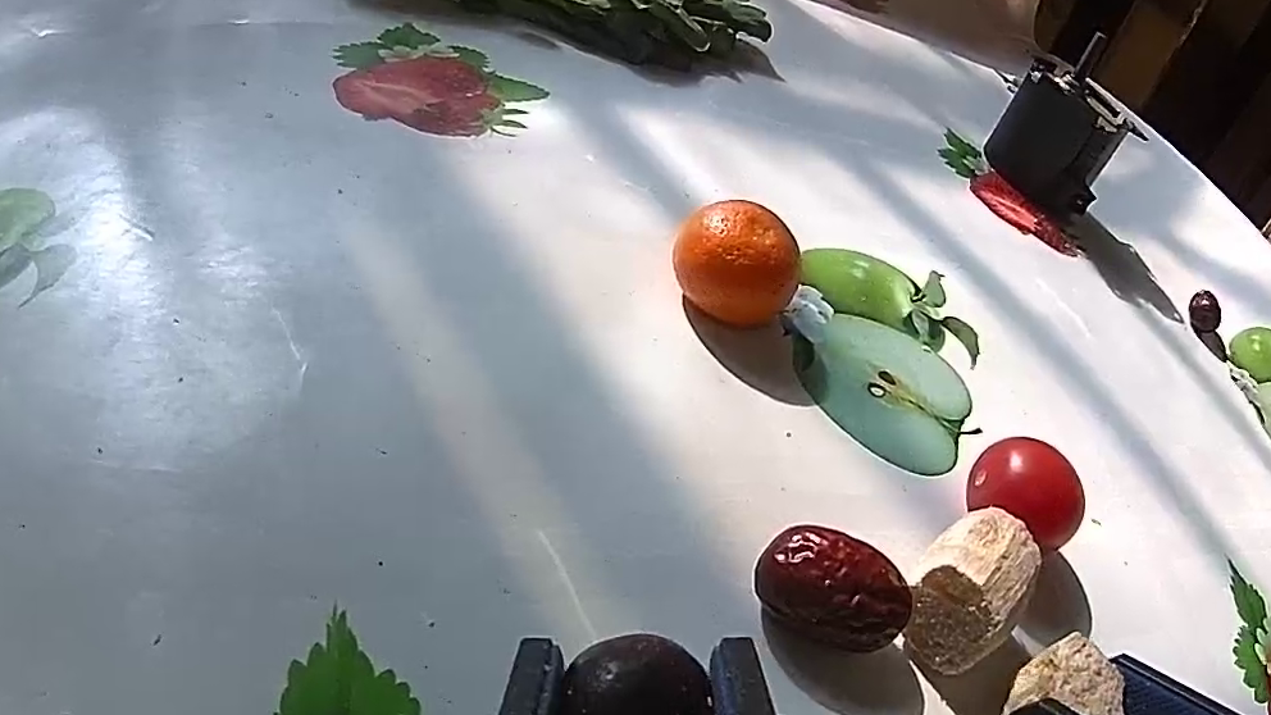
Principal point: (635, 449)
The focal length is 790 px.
Where in 3D space is the dark plum, relative to the camera? Use the camera axes x right, y up, z backward and give the answer in cm.
=> 0.0, -3.8, -11.2
Express the location of the tan cut chunk relative to the camera as a 3D vector in cm, with the axes being x right, y up, z backward.
=> 6.5, -2.6, -14.4
With axes x right, y up, z backward, give the vector in cm that goes from the camera to the red jujube.
=> 3.6, -2.5, -14.4
